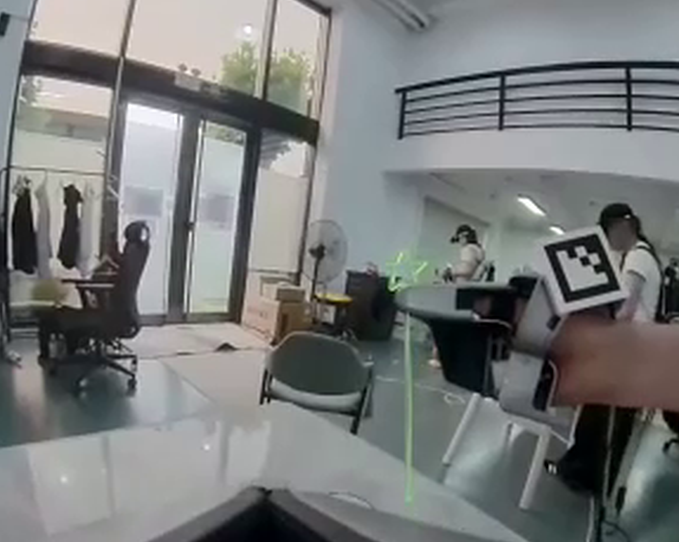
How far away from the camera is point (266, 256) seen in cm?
435.1

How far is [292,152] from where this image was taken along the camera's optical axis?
449.5cm

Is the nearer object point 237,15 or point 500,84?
point 237,15

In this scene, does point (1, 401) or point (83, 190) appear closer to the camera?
point (1, 401)

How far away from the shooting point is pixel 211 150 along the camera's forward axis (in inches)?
145.24

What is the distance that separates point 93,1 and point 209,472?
407.5cm

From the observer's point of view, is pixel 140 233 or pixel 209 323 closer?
pixel 140 233

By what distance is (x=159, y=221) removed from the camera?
131.88 inches

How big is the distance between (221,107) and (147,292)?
214.7cm

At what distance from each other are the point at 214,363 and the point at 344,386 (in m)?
1.704

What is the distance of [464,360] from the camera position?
33.7cm

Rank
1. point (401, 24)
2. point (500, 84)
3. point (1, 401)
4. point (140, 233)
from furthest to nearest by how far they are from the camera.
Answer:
point (401, 24) > point (500, 84) > point (140, 233) > point (1, 401)

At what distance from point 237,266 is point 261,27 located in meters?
2.959

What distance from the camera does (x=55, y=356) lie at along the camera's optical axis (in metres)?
2.101

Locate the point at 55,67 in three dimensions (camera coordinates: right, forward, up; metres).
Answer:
(-2.350, 2.345, 1.903)

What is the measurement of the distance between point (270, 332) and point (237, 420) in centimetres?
309.2

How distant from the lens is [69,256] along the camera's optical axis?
2345 millimetres

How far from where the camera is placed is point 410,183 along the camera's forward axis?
19.094 ft

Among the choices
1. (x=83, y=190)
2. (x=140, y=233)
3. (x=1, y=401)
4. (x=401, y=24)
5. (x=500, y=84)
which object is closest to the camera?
(x=1, y=401)

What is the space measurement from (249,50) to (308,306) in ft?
10.177

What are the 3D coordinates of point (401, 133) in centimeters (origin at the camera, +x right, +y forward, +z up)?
(95.9, 542.3, 206.5)

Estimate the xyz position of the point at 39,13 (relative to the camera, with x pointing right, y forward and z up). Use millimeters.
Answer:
(-2440, 2132, 2411)

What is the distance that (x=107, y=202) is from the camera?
285.2cm
